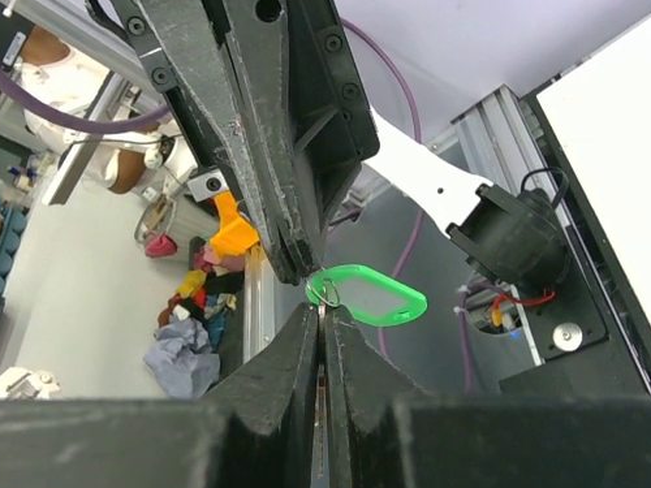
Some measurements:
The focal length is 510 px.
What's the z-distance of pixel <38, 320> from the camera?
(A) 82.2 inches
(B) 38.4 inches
A
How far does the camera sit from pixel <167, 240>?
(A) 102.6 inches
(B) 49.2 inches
A
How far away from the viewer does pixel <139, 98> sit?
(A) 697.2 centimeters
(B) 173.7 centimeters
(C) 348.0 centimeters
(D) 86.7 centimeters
D
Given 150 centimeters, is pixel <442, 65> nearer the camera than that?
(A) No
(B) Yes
B
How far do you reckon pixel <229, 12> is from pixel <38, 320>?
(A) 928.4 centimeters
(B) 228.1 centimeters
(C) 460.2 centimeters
B
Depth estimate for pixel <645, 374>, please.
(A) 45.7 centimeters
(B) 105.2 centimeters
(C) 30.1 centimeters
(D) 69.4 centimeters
A
